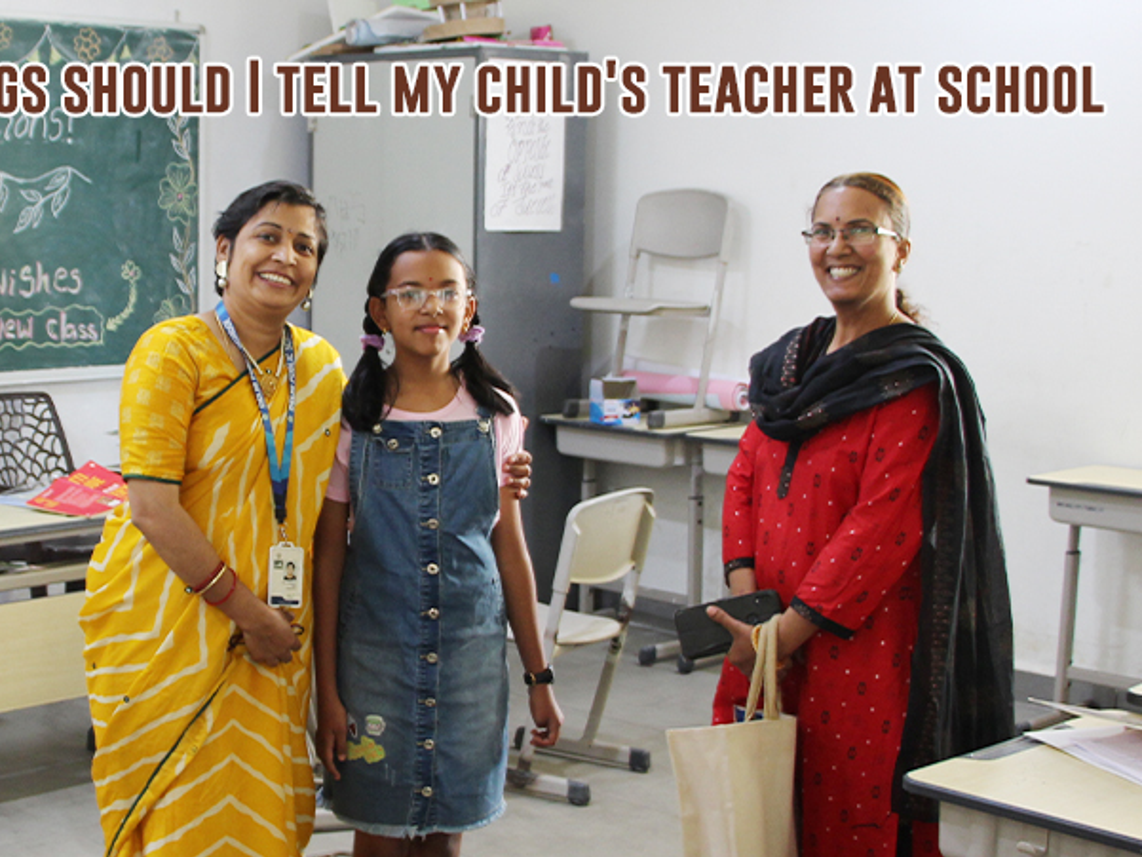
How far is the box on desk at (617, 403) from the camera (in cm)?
554.3
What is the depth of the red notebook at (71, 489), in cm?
400.8
